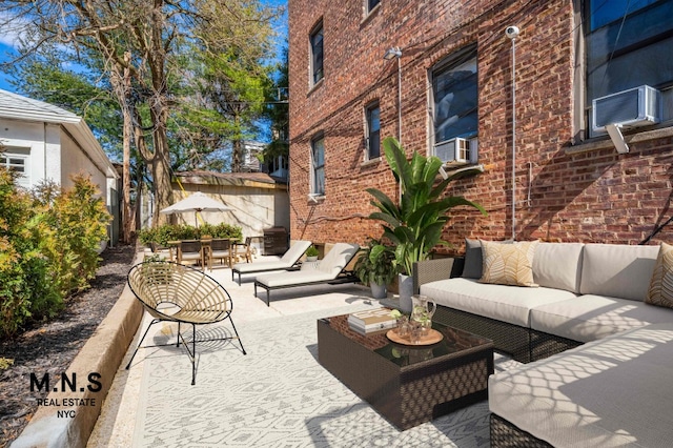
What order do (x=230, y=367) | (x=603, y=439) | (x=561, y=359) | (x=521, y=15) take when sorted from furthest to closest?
(x=521, y=15) > (x=230, y=367) > (x=561, y=359) > (x=603, y=439)

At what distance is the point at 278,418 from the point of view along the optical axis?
250cm

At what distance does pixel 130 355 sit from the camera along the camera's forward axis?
12.1 ft

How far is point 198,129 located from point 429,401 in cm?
1458

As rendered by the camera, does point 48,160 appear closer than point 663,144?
No

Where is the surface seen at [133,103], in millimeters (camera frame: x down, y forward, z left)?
(-4301, 12438, 7268)

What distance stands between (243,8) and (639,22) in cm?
872

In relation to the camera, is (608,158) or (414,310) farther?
(608,158)

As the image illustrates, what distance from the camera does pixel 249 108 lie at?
18312mm

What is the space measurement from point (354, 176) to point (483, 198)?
3492 millimetres

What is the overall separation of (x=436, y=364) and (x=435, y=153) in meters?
4.09

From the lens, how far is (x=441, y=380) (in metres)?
2.40

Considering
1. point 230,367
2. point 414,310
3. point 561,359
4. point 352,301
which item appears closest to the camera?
point 561,359

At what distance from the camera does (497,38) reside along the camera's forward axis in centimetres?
490

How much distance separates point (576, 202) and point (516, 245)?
841 millimetres

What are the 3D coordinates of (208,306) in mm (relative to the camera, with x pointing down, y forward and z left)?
(931, 3928, 1441)

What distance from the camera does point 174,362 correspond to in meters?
3.52

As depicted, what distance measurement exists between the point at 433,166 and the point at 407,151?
158 centimetres

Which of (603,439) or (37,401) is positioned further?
(37,401)

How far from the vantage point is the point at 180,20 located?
31.7 ft

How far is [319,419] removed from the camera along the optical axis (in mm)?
2475

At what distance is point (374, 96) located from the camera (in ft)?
24.2

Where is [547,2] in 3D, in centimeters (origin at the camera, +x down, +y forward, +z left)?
(-274, 430, -261)
